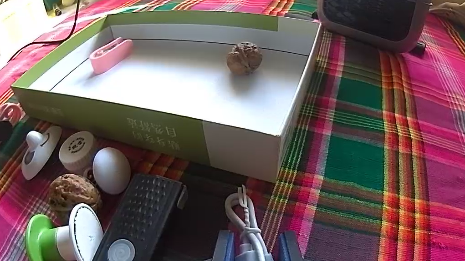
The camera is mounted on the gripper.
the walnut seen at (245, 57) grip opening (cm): 2.8
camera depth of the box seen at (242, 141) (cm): 13.0
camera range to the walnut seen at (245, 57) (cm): 19.7
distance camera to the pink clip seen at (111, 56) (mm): 226
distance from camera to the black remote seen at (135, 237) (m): 0.107
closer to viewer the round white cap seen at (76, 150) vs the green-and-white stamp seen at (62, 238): green-and-white stamp
